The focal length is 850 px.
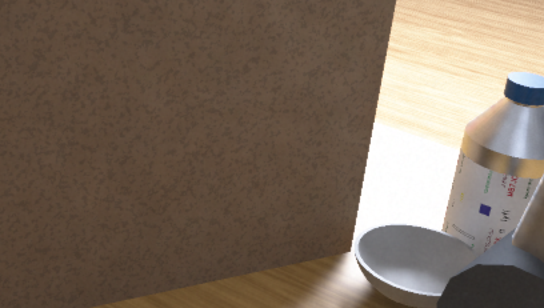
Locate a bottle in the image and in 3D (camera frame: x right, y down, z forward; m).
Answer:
(502, 163), at (0.157, 0.006, 0.604)

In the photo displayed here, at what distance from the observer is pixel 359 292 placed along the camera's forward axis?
0.61 meters

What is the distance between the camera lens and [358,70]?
57.8 cm

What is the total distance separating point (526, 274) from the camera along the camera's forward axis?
0.41 m

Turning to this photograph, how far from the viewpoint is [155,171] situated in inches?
20.94

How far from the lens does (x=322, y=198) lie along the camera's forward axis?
615 millimetres

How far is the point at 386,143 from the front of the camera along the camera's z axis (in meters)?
0.84

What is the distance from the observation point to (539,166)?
23.70 inches

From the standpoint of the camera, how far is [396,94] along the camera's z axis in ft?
9.55

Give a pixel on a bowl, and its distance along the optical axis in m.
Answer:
[411, 262], 0.644 m
